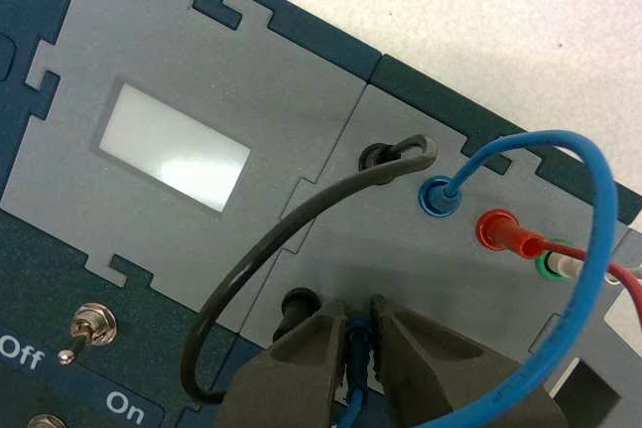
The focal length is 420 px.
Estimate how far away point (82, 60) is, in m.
0.140
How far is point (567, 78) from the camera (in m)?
0.209
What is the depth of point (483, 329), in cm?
14.8
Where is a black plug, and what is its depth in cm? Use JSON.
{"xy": [299, 301], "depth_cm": 14.2}
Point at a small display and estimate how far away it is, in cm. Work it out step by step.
Location: (174, 148)
Edge pixels: (109, 114), (236, 182)
Size in the image = sqrt((236 - 109)^2 + (182 - 114)^2) = 144 px
True size: about 4.9 cm
Distance from the camera = focal length * true size / size in the image = 420 * 4.9 / 144 = 14.3 cm
